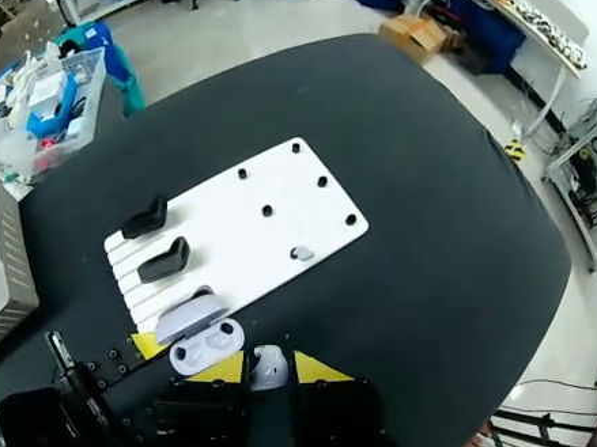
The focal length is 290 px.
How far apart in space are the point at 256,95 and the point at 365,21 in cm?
227.2

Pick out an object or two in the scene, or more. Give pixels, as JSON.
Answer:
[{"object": "earbud", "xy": [267, 367]}]

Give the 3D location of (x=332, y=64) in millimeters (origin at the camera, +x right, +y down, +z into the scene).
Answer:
(70, -302, 482)

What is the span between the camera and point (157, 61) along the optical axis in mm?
1554

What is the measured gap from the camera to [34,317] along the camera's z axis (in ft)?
0.847

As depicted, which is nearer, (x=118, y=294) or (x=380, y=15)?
(x=118, y=294)

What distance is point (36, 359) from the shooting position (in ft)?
0.773

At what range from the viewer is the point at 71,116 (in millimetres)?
509

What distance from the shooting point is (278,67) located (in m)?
0.464

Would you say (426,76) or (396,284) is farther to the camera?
(426,76)

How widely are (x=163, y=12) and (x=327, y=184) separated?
2.689m

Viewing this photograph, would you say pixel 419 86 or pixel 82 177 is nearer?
pixel 82 177

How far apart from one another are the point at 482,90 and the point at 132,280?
2.561m

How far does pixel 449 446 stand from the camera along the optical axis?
0.258 metres

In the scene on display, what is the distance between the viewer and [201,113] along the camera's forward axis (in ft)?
1.331

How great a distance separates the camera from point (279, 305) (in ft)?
1.018

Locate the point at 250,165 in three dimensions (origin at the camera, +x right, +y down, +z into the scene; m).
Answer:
(-0.061, -0.077, 0.365)

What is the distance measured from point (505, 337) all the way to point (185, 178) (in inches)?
20.29
